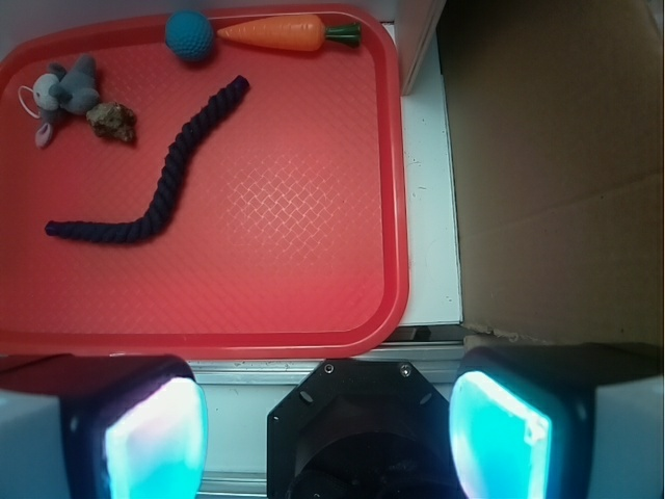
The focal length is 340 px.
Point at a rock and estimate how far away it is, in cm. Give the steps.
Pixel: (110, 121)
Opposite edges: (86, 115), (134, 125)
Size in pixels = √((134 - 86)² + (125 - 115)²) = 49 px
True size ≈ 3.8 cm
Depth = focal length · true size / size in pixels = 340 · 3.8 / 49 = 26.4 cm
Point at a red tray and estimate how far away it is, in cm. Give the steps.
Pixel: (312, 322)
Opposite edges: (198, 66), (205, 358)
Size in pixels = √((205 - 198)² + (358 - 66)²) = 292 px
True size ≈ 25.6 cm
Depth = focal length · true size / size in pixels = 340 · 25.6 / 292 = 29.8 cm
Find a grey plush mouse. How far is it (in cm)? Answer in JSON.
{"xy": [64, 90], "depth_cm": 27.8}
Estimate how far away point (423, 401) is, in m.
0.248
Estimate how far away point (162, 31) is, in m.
0.300
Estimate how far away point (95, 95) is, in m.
0.282
